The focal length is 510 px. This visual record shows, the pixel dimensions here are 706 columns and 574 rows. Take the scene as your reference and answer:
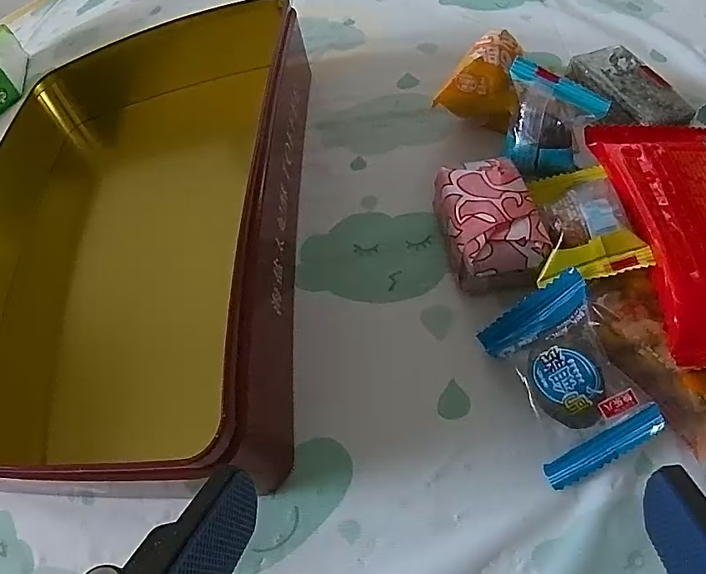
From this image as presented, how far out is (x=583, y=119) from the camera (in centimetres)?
18.8

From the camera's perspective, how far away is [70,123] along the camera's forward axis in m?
0.290

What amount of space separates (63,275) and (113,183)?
6.0 cm

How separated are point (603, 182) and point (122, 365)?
0.694 ft

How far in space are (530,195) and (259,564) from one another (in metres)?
0.165

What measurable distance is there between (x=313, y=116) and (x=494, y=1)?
151 millimetres

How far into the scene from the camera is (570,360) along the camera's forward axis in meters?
0.146

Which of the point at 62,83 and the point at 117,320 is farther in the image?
the point at 62,83

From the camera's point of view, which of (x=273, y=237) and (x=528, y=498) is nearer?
(x=528, y=498)

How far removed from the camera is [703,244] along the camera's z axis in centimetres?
14.6

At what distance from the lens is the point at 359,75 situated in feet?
0.886

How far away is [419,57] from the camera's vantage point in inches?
10.63

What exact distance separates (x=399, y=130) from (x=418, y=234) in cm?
6.4

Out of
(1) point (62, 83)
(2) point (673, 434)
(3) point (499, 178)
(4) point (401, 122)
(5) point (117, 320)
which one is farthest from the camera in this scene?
(1) point (62, 83)

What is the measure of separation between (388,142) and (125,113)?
0.593ft

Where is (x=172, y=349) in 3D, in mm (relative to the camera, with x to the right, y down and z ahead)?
(-76, 25, 206)

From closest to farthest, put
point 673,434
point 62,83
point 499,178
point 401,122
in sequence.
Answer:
point 673,434 → point 499,178 → point 401,122 → point 62,83

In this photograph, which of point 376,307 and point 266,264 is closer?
point 266,264

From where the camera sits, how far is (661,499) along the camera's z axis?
0.087 metres

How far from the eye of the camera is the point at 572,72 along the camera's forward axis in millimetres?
217

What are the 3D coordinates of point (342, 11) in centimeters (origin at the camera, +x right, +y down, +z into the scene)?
(-1.5, -18.5, 31.2)

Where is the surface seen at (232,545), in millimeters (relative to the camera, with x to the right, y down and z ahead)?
(-28, 54, 98)

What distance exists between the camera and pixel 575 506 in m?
0.144
